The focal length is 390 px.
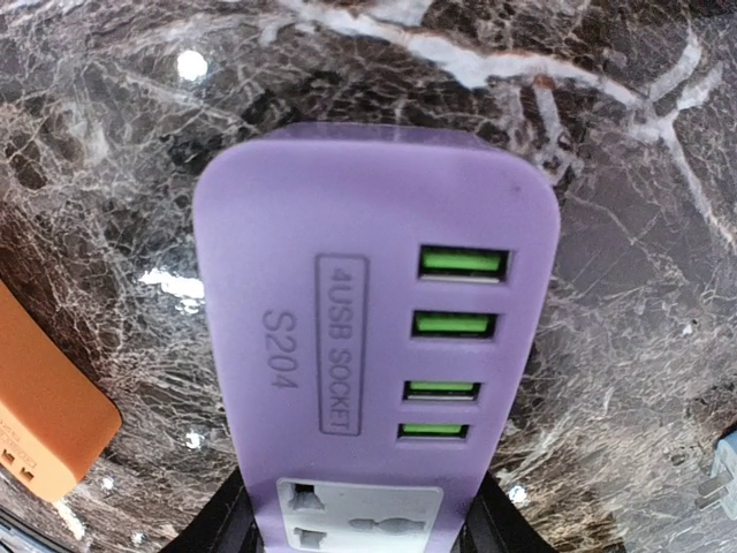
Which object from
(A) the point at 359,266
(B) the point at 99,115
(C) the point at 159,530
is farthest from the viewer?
(C) the point at 159,530

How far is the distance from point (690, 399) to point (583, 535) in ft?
0.269

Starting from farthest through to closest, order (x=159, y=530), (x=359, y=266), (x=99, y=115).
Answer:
(x=159, y=530) > (x=99, y=115) > (x=359, y=266)

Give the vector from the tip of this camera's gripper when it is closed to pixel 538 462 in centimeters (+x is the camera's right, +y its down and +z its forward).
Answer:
(5.7, 0.7, 1.5)

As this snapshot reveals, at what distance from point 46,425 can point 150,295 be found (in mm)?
56

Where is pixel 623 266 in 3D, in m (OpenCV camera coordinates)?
(0.063, -0.003, 0.079)

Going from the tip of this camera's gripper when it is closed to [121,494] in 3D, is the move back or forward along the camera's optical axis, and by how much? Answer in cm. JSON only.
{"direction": "forward", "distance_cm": 4.8}

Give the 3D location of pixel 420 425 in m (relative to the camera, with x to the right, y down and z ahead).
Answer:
(0.011, 0.026, 0.064)

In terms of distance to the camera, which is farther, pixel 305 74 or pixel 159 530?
pixel 159 530

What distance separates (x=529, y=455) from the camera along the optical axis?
107 millimetres

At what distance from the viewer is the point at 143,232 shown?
0.279 feet

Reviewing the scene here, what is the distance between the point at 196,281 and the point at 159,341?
25 mm

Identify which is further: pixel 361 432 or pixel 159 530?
pixel 159 530

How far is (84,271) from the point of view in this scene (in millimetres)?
91

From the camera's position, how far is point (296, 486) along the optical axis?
0.072 m

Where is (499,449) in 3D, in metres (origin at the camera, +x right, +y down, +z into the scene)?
(0.042, 0.052, 0.106)

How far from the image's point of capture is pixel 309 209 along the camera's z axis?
4.9 cm

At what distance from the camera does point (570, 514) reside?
122 millimetres

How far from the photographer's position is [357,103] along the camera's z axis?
0.070m

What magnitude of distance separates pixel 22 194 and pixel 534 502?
19.6cm

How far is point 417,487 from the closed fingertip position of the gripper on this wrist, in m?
0.028

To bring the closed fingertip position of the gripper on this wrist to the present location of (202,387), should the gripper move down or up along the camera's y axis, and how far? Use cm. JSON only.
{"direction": "up", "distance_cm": 2.0}

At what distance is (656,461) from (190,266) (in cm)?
17.0

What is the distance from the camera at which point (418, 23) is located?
0.206 feet

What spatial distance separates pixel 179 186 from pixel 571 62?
87 mm

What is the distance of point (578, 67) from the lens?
63mm
